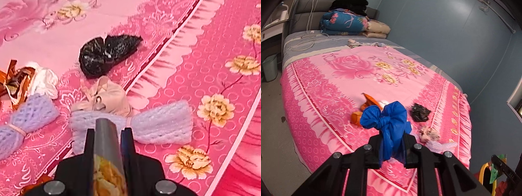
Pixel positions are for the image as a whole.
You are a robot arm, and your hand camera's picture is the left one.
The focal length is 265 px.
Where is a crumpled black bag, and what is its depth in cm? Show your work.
Position in the image: (107, 55)
Endpoints: (100, 37), (118, 64)
Span in pixels = √((118 − 100)² + (64 − 37)²) = 32 px
Actual span ≈ 5.3 cm
Distance = focal length × actual span ÷ span in pixels = 265 × 5.3 ÷ 32 = 43.9 cm
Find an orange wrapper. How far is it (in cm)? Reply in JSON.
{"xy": [11, 78], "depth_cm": 44.6}
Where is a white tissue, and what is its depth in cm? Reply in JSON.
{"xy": [45, 80], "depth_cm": 43.0}
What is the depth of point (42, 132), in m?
0.375
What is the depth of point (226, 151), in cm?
26.9
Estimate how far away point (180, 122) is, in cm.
28.8
